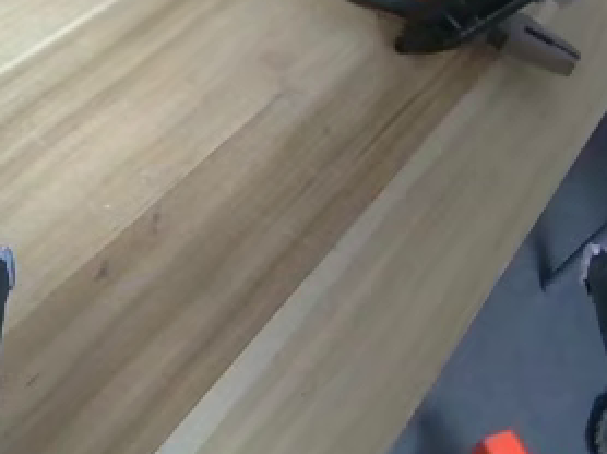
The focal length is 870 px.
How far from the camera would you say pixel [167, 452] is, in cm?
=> roughly 25.1 cm
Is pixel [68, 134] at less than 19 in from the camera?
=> yes
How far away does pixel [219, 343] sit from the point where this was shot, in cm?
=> roughly 27.7 cm
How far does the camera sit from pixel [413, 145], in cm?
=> roughly 35.8 cm
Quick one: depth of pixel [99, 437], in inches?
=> roughly 9.7 in
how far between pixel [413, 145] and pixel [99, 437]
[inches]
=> roughly 7.0 in
